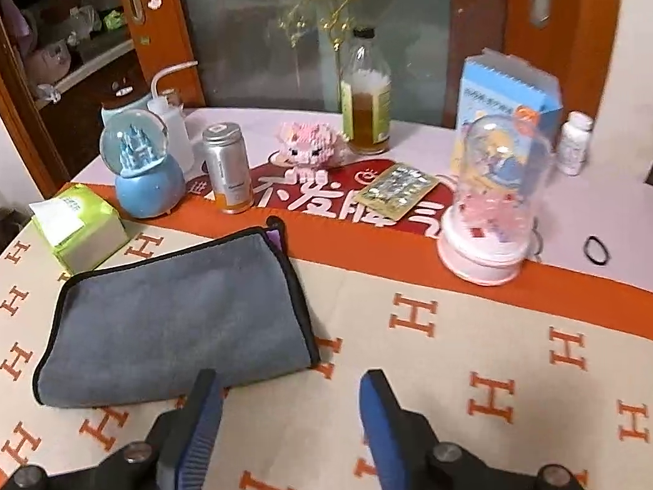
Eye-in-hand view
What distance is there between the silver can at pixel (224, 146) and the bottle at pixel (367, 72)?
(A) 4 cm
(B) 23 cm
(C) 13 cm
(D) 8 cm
B

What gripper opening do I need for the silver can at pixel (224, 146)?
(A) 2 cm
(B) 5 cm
B

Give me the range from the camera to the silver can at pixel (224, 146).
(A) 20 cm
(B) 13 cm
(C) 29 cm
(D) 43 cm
D

